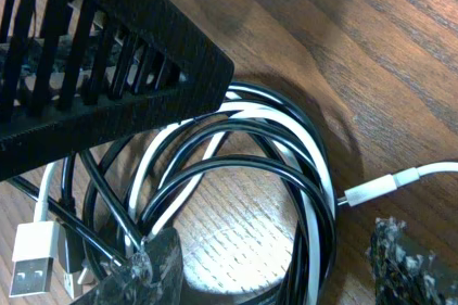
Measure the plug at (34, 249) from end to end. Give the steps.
True span ≈ 2.7 cm
Opposite edges: (31, 294), (37, 222)
Span in pixels = sqrt((37 - 31)^2 + (294 - 222)^2) = 72 px
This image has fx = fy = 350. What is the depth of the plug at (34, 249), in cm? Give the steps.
Depth = focal length * true span / span in pixels = 350 * 2.7 / 72 = 13.1 cm
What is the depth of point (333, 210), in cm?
11.9
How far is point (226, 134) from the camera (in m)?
0.14
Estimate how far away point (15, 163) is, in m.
0.07
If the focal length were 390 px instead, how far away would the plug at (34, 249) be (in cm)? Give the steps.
Depth = focal length * true span / span in pixels = 390 * 2.7 / 72 = 14.6 cm
